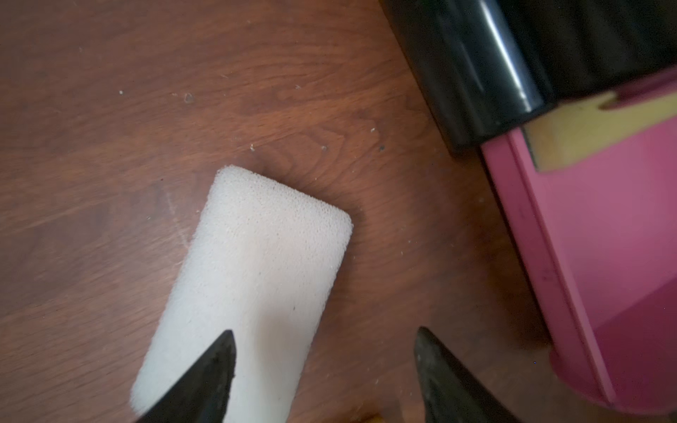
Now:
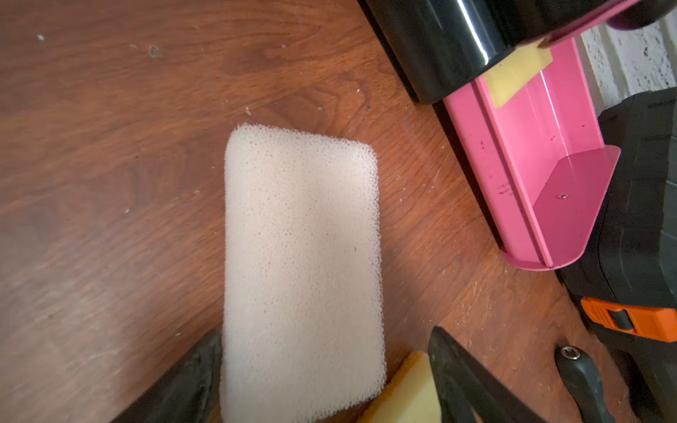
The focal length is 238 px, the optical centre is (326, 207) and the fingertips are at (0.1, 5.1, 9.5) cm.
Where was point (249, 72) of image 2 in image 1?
[260, 112]
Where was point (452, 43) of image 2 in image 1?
[482, 90]
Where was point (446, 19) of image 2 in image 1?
[479, 66]
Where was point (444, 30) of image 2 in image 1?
[474, 76]
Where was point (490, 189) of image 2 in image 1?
[531, 269]
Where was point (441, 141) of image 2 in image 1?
[480, 193]
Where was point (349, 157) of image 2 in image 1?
[321, 220]
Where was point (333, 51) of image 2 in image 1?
[351, 89]
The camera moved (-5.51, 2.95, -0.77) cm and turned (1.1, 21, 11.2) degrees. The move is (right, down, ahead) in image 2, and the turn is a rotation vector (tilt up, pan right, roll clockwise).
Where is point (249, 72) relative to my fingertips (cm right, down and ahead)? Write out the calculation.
Match in image 1: (260, 112)
Lens distortion: small
With the camera's turn undone = (260, 112) rotated by (-1.1, -21, -11.2) degrees = (129, 125)
Parallax in x = 129 - 249 = -120 px
Pixels from centre = 129 - 326 = -197 px
Depth = (focal length * move right - pixels from centre * move ahead) / parallax = (238 * (-5.51) - (-197) * (-0.77)) / (-120) = (-1311.38 - 151.69) / (-120) = -1463.07 / (-120) = 12.2 cm
Right of the camera: about -3.9 cm
Down from the camera: about -6.5 cm
From the fingertips = (right, down, depth) - fingertips = (-3.9, -6.5, 12.2) - (0.1, 5.1, 9.5) = (-4.0, -11.6, 2.7) cm
Would the fingertips close on that exact spot? no
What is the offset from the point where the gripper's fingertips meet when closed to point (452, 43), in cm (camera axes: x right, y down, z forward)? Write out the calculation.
Match in image 1: (482, 90)
Lens distortion: small
With the camera's turn undone = (482, 90) rotated by (-1.1, -21, -11.2) degrees = (357, 94)
Parallax in x = 357 - 452 = -95 px
Pixels from centre = 357 - 326 = 31 px
Depth = (focal length * move right - pixels from centre * move ahead) / parallax = (238 * (-5.51) - 31 * (-0.77)) / (-95) = (-1311.38 - (-23.87)) / (-95) = -1287.51 / (-95) = 13.6 cm
Right of the camera: about 7.3 cm
Down from the camera: about -8.8 cm
From the fingertips = (right, down, depth) - fingertips = (7.3, -8.8, 13.6) - (0.1, 5.1, 9.5) = (7.2, -13.9, 4.1) cm
Would the fingertips close on that exact spot? no
